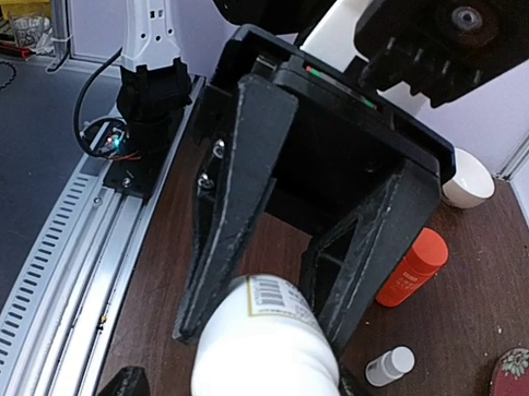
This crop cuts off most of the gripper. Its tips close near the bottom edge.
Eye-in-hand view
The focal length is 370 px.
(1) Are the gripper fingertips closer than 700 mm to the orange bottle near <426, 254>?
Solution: yes
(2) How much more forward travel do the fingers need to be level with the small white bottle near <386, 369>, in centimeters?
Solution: ~16.5 cm
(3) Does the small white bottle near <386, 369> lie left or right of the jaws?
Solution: right
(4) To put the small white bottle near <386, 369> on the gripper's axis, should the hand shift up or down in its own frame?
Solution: down
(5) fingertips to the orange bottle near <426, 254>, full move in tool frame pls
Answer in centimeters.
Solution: 21.4 cm to the right; 12.5 cm down; 23.7 cm forward
